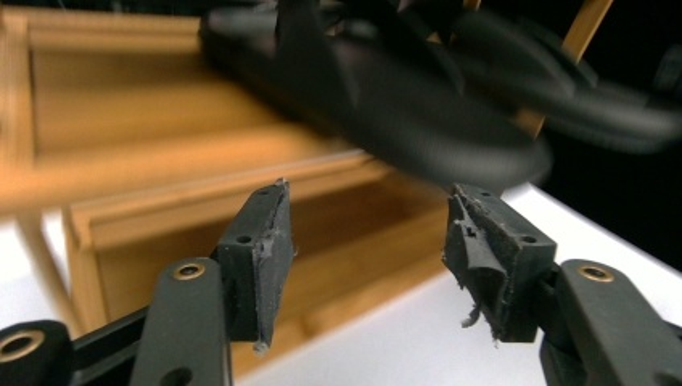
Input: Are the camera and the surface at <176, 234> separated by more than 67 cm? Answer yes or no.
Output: No
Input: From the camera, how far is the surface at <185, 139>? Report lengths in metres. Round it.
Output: Approx. 0.16 m
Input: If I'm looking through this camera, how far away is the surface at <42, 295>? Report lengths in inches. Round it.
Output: Approx. 11 in
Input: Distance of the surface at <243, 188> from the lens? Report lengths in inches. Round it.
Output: Approx. 17 in
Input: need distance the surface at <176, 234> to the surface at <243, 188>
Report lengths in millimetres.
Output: Approx. 101 mm
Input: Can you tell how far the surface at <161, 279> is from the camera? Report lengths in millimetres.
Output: Approx. 67 mm
